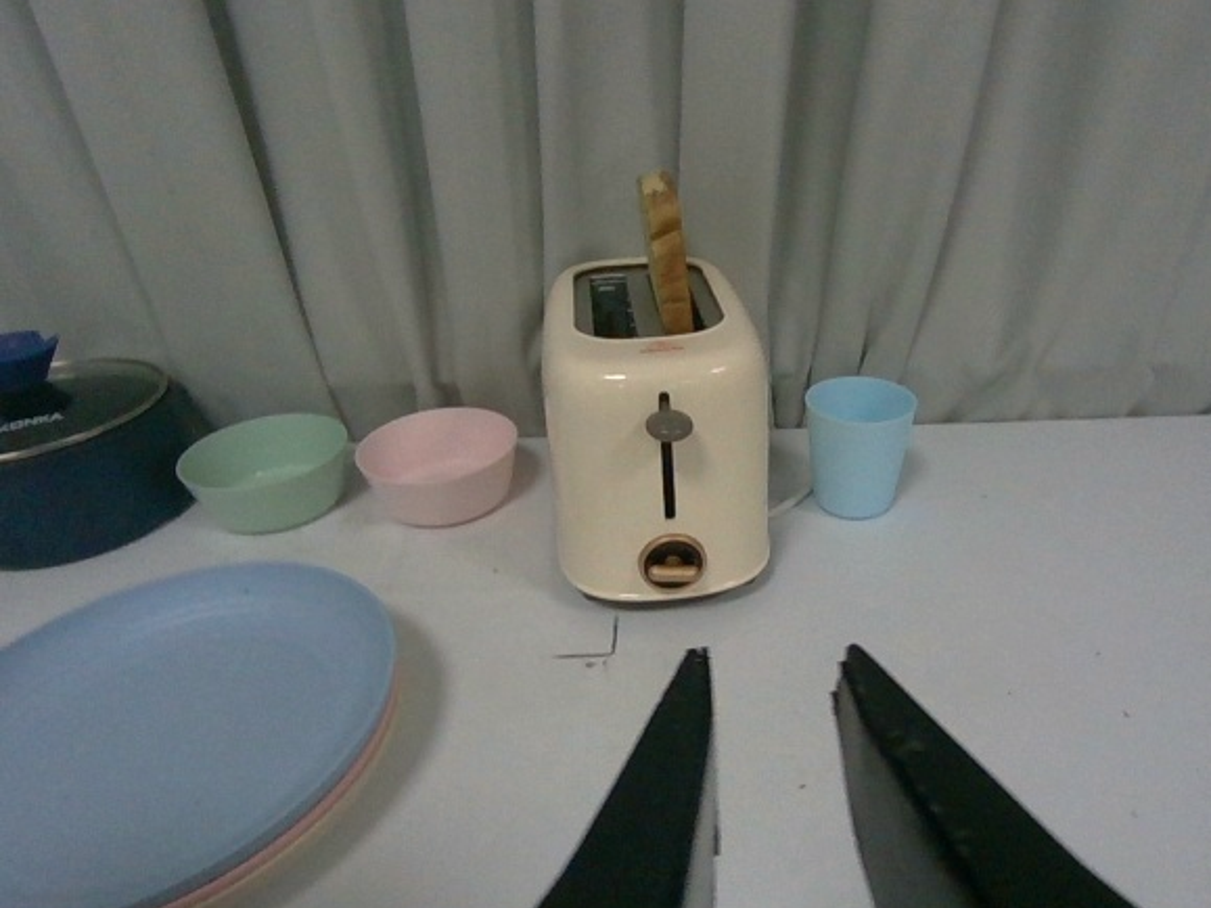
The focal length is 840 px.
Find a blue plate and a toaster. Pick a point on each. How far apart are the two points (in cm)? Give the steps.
Blue plate: at (183, 716), depth ≈ 45.0 cm
Toaster: at (657, 415), depth ≈ 43.7 cm
Offset across the image ≈ 30.6 cm
Depth offset = 45.0 - 43.7 = 1.3 cm
Total distance = √(offset across the image² + depth offset²) = √(30.6² + 1.3²) = 30.6 cm
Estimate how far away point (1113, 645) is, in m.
0.488
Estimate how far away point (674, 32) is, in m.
0.549
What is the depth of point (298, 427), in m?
0.679
